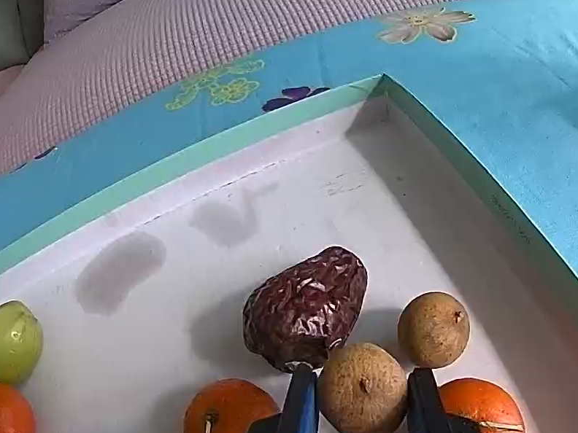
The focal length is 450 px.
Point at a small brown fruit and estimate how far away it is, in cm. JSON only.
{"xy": [360, 383], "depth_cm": 10.9}
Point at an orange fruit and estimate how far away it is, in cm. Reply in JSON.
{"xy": [474, 399], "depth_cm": 12.3}
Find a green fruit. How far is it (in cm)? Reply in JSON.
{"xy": [8, 340], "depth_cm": 16.2}
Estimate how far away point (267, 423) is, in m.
0.097
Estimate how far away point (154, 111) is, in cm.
30.7
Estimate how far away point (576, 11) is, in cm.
31.6
